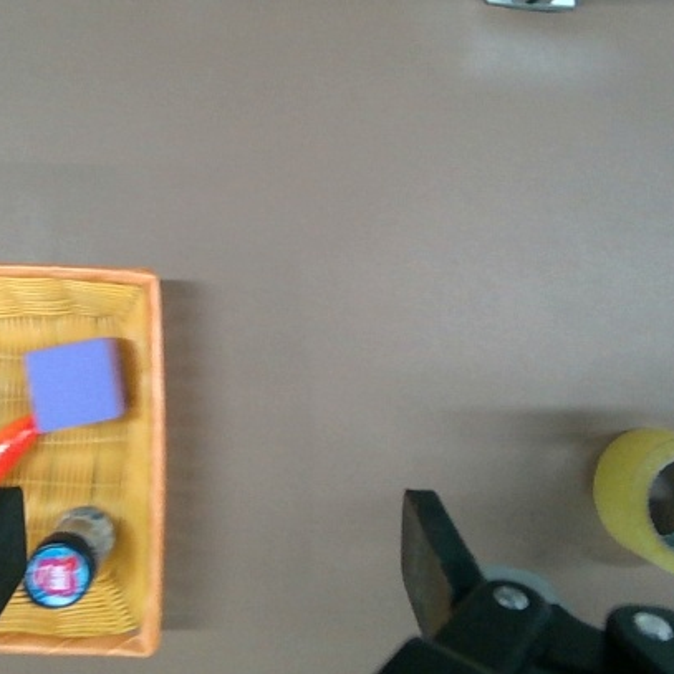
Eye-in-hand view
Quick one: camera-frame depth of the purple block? ~474 millimeters
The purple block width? ~66 millimeters
